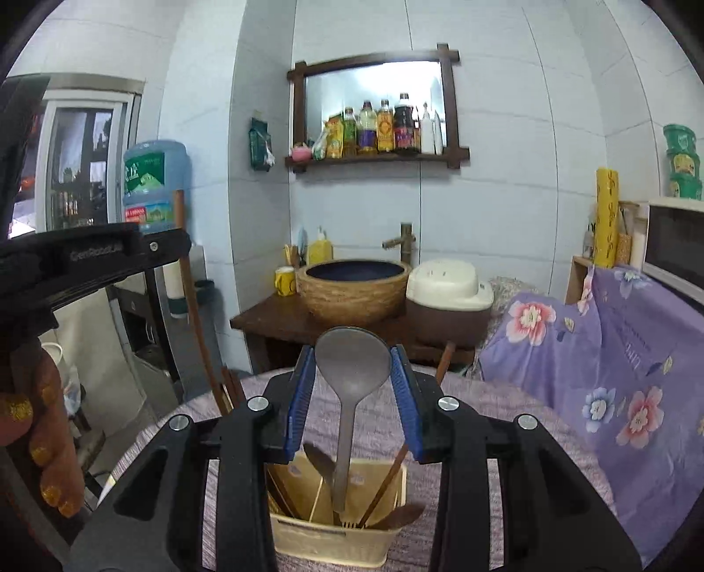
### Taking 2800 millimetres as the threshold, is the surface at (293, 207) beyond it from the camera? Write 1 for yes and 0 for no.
0

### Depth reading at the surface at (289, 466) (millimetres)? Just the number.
208

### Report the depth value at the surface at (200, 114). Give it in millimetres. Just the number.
769

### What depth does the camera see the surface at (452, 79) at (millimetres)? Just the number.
801

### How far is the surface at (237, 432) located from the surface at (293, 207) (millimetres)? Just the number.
1222

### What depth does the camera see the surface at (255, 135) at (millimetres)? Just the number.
855

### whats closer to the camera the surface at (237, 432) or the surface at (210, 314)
surface at (237, 432)

